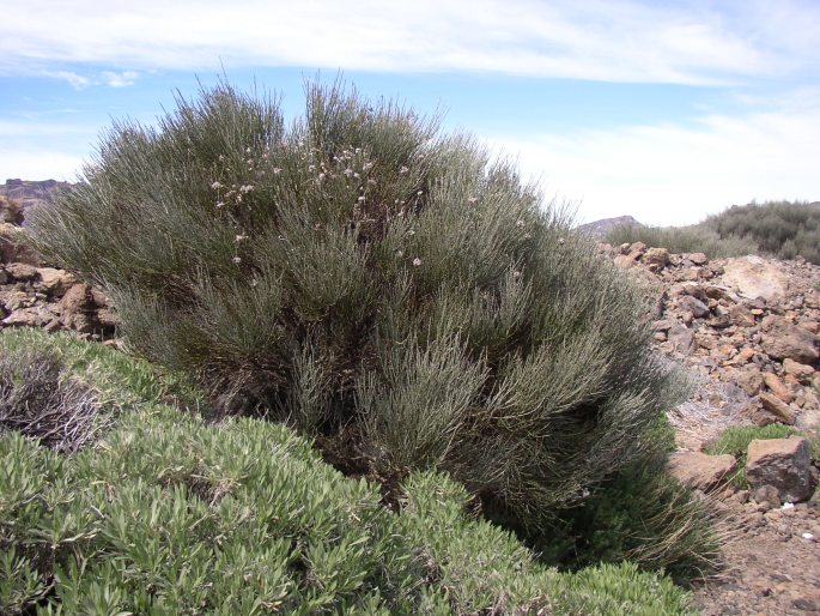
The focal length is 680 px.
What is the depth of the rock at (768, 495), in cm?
580.9
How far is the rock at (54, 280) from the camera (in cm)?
561.7
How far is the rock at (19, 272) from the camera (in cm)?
571.5
